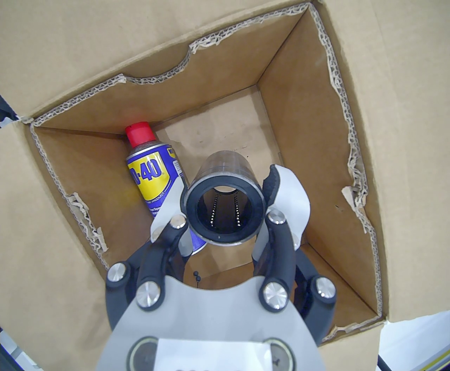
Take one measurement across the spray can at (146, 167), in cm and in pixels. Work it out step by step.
True size: about 6.4 cm
Edges: (131, 176), (175, 153)
Apparent size = sqrt((175 - 131)^2 + (176 - 153)^2) = 50 px
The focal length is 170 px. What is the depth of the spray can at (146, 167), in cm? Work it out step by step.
Distance from the camera = focal length * true size / apparent size = 170 * 6.4 / 50 = 21.8 cm
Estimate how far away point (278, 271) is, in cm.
6.2
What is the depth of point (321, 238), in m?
0.244
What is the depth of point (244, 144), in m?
0.271
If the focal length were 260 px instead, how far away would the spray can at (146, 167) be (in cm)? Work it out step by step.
Distance from the camera = focal length * true size / apparent size = 260 * 6.4 / 50 = 33.3 cm
